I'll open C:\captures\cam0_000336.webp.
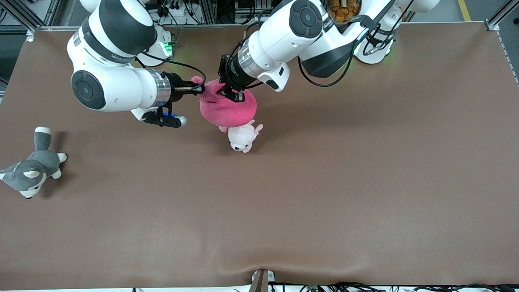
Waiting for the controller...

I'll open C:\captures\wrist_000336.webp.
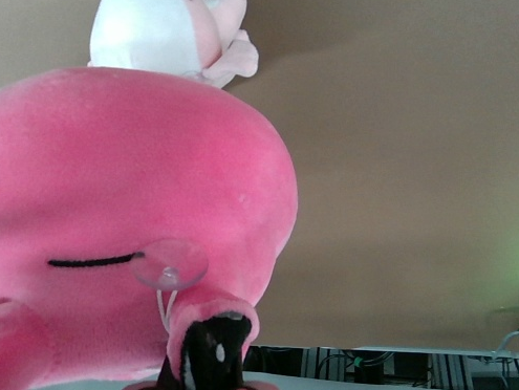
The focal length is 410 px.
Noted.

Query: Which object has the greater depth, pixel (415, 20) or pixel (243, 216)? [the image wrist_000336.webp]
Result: pixel (415, 20)
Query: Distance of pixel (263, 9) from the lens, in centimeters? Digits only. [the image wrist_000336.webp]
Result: 42.2
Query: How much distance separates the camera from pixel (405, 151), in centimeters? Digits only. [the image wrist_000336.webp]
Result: 49.8
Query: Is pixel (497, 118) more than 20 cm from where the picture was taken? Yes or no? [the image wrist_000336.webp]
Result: yes
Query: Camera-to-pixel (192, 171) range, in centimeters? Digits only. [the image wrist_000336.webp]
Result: 15.1
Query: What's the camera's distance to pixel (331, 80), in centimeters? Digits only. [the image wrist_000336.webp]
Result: 45.9
